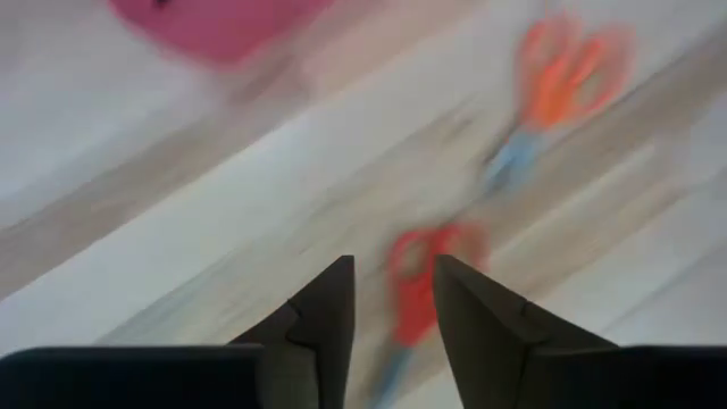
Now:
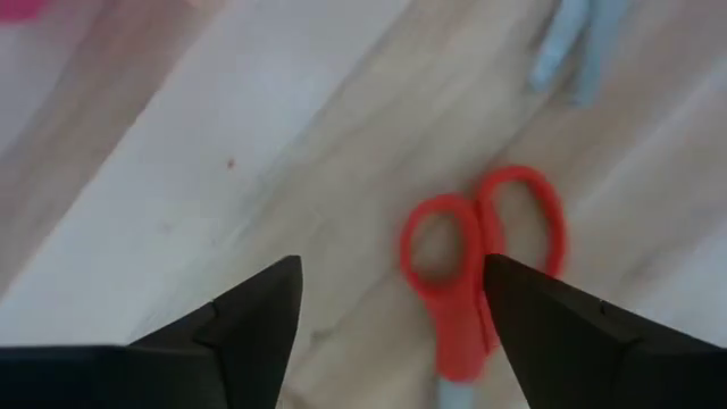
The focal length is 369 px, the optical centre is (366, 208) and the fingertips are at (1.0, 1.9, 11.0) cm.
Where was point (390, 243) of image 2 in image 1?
[383, 252]
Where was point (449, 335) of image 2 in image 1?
[407, 313]
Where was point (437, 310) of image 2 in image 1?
[403, 297]
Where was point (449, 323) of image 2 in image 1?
[408, 306]
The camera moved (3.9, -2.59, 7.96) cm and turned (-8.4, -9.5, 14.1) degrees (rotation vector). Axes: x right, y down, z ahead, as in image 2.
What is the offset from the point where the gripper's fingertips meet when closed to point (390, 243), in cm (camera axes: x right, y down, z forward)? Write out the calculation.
In image 1: (383, 252)
Lens distortion: small
Without the rotation = (383, 252) rotated by (8.4, 9.5, -14.1) degrees = (448, 185)
Disparity in x = 448 − 390 = 58 px
Pixels from centre = 448 − 366 = 82 px
Depth = (focal length × move right − pixels from centre × move ahead) ÷ disparity = (369 × 3.9 − 82 × 7.96) ÷ 58 = (1439.1 − 652.72) ÷ 58 = 786.38 ÷ 58 = 13.6 cm
Right of the camera = (x − centre x) × depth ÷ focal length = (390 − 366) × 13.6 ÷ 369 = 0.9 cm
Down from the camera = (y − centre y) × depth ÷ focal length = (243 − 208) × 13.6 ÷ 369 = 1.3 cm
From the fingertips = (right, down, depth) − fingertips = (0.9, 1.3, 13.6) − (1.0, 1.9, 11.0) = (-0.1, -0.6, 2.6) cm
Would closing now pinch that exact spot? no
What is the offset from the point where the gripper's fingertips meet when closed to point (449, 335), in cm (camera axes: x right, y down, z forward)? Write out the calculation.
In image 1: (407, 313)
Lens distortion: small
Without the rotation = (407, 313) rotated by (8.4, 9.5, -14.1) degrees = (486, 239)
Disparity in y = 239 − 335 = -96 px
Pixels from centre = 239 − 208 = 31 px
Depth = (focal length × move down − pixels from centre × move ahead) ÷ disparity = (369 × (-2.59) − 31 × 7.96) ÷ (-96) = (-955.71 − 246.76) ÷ (-96) = -1202.47 ÷ (-96) = 12.5 cm
Right of the camera = (x − centre x) × depth ÷ focal length = (449 − 366) × 12.5 ÷ 369 = 2.8 cm
Down from the camera = (y − centre y) × depth ÷ focal length = (335 − 208) × 12.5 ÷ 369 = 4.3 cm
From the fingertips = (right, down, depth) − fingertips = (2.8, 4.3, 12.5) − (1.0, 1.9, 11.0) = (1.8, 2.4, 1.5) cm
Would closing now pinch that exact spot? no
